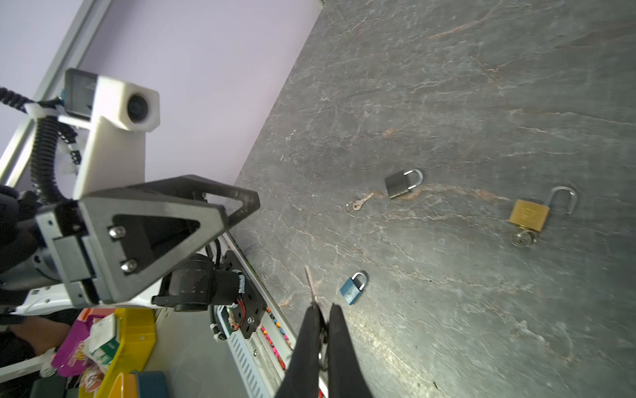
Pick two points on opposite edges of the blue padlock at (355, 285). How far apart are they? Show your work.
Real span: about 4.6 cm
Edge pixels: (344, 298), (366, 273)
Apparent span = sqrt((366 - 344)^2 + (298 - 273)^2) = 33 px
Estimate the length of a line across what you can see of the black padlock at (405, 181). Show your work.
Real span: about 5.3 cm
Edge pixels: (386, 188), (423, 175)
Apparent span = sqrt((423 - 386)^2 + (188 - 175)^2) = 39 px
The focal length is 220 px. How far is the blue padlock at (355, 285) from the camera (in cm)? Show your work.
Distance from the camera = focal length * real span / apparent span = 220 * 4.6 / 33 = 30.7 cm
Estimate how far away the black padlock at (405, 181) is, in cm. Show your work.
Distance from the camera = focal length * real span / apparent span = 220 * 5.3 / 39 = 29.9 cm
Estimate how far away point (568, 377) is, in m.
0.181
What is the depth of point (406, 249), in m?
0.292
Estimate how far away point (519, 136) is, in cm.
25.4
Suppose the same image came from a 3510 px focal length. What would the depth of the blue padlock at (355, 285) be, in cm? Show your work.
Distance from the camera = focal length * real span / apparent span = 3510 * 4.6 / 33 = 489.3 cm
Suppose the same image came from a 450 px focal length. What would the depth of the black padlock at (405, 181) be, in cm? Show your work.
Distance from the camera = focal length * real span / apparent span = 450 * 5.3 / 39 = 61.2 cm
